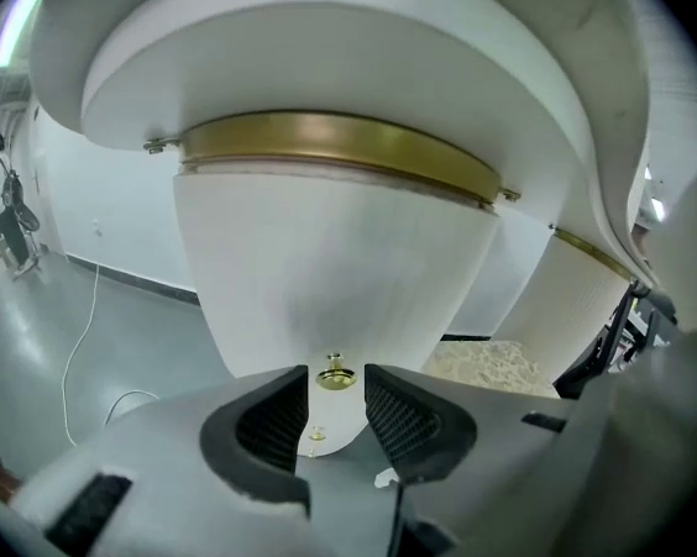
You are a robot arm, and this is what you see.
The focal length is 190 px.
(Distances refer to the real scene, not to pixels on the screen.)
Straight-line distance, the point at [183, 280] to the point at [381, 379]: 114 cm.
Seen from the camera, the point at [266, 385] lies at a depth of 7 cm.
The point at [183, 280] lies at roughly 79 cm from the camera.
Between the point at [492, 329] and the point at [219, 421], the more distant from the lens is the point at [492, 329].
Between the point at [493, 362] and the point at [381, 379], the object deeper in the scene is the point at [493, 362].
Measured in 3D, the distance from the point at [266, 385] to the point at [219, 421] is 3 cm.
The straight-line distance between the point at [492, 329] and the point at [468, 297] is 32 cm.
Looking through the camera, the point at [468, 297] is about 78 cm away.
